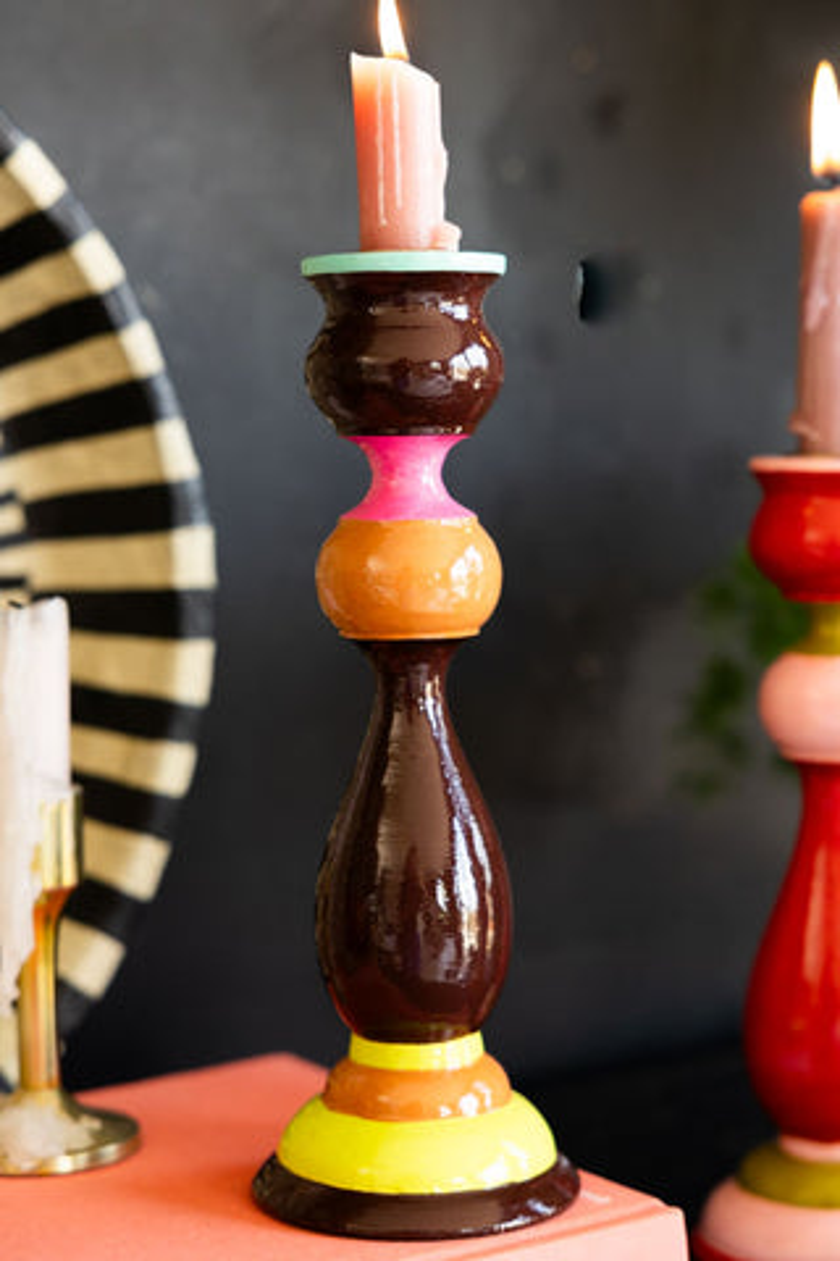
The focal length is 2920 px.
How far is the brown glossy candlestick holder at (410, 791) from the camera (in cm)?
86.6
